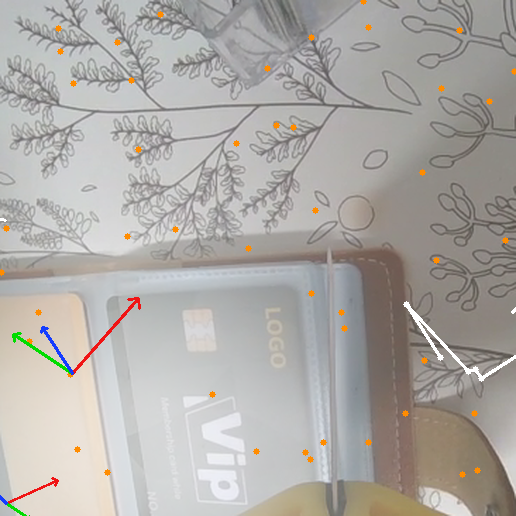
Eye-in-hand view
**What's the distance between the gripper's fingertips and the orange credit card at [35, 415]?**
11.1 cm

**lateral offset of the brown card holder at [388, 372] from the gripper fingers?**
1.4 cm right

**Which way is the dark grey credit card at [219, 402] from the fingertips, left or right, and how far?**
2.9 cm left

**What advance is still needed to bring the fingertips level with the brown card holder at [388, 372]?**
4.7 cm

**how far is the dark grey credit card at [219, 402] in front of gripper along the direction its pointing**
4.9 cm

